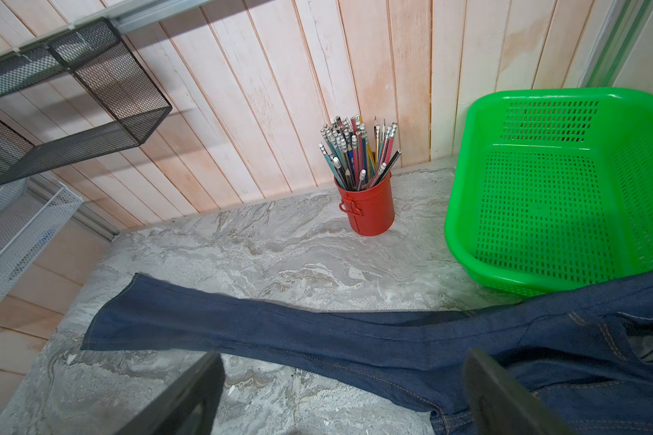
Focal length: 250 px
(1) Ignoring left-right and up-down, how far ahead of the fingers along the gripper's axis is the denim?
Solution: 108 millimeters.
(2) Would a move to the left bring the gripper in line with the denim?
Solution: no
